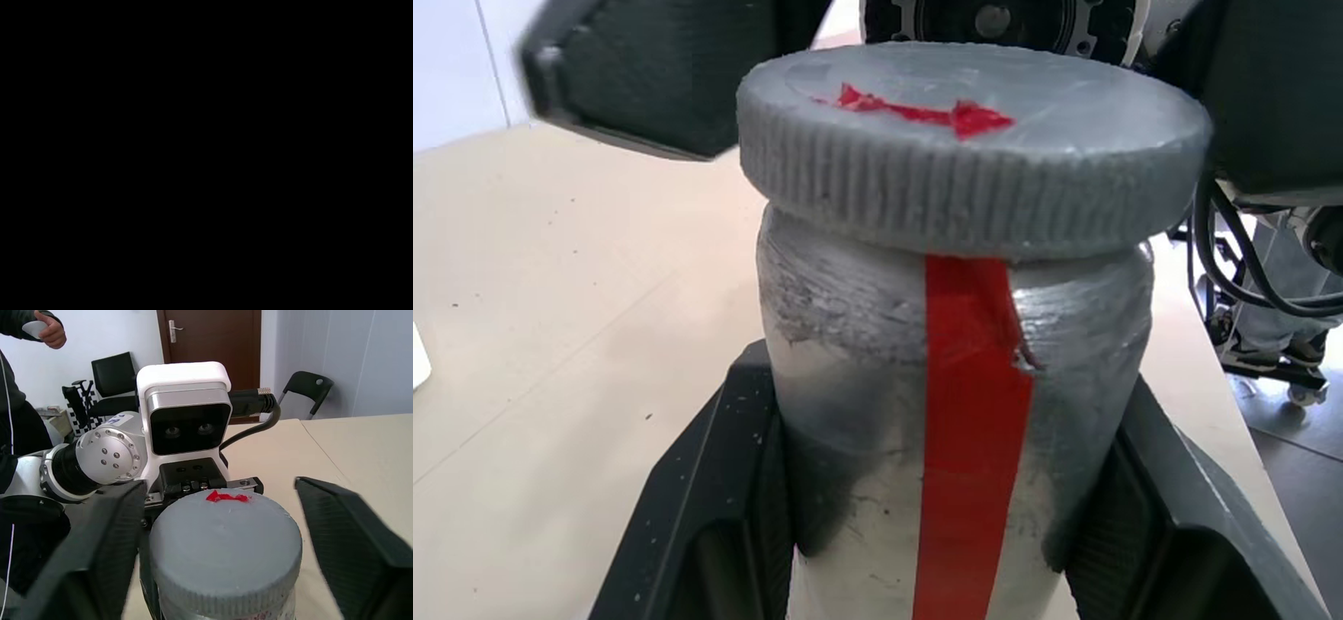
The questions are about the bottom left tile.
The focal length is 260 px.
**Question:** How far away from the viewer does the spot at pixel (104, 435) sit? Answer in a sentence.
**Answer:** Judging by eye, the spot at pixel (104, 435) is 9.0 inches from the camera.

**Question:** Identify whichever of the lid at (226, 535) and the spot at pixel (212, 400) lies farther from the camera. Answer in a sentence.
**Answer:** Ranking the lid at (226, 535) and the spot at pixel (212, 400) by depth, the farther comes out as the spot at pixel (212, 400).

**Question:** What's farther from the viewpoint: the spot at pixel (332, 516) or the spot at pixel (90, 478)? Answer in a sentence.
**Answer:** Comparing how far the spot at pixel (332, 516) and the spot at pixel (90, 478) are from the camera, the farther is the spot at pixel (90, 478).

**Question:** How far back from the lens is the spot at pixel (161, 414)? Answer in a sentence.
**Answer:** The camera sees the spot at pixel (161, 414) at a depth of 4.9 inches.

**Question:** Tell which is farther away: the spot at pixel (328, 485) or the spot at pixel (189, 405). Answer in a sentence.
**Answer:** Depth comparison of the spot at pixel (328, 485) and the spot at pixel (189, 405): the farther is the spot at pixel (189, 405).

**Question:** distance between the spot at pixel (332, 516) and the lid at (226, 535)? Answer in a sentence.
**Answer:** The spot at pixel (332, 516) and the lid at (226, 535) are 1.3 inches apart.

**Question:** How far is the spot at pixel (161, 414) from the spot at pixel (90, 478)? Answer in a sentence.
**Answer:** From the spot at pixel (161, 414) to the spot at pixel (90, 478) it is 6.2 inches.

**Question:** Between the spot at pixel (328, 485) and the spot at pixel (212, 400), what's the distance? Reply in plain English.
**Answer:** Straight-line distance, the spot at pixel (328, 485) to the spot at pixel (212, 400): 2.7 inches.

